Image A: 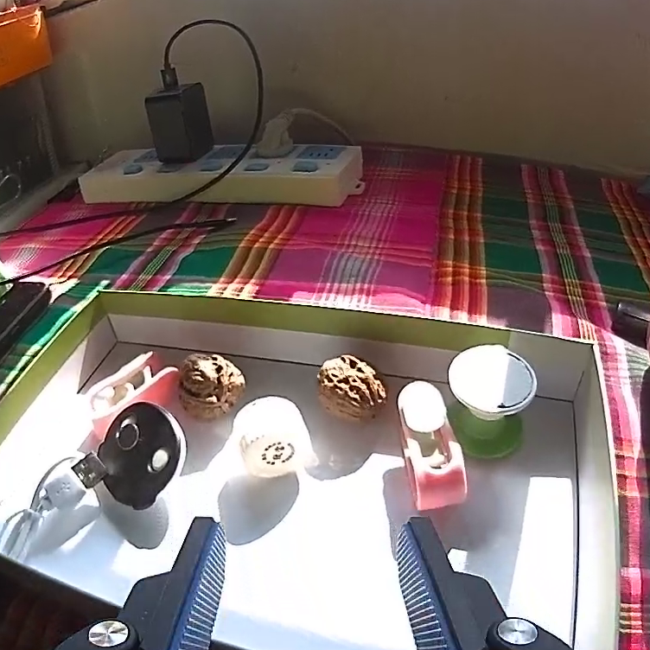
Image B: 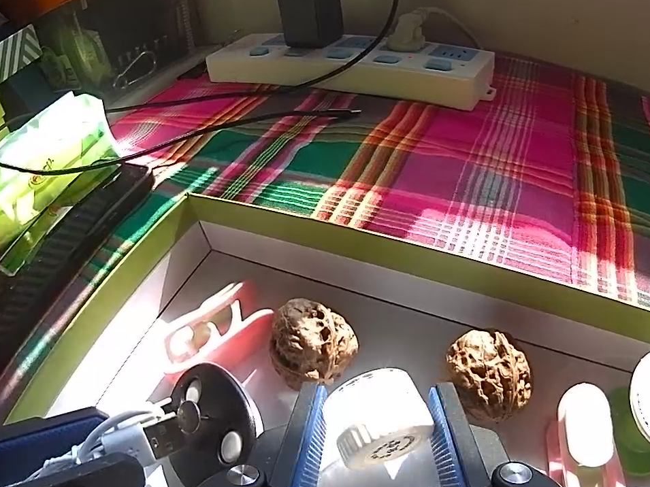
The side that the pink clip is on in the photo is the left.
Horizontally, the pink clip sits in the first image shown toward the right.
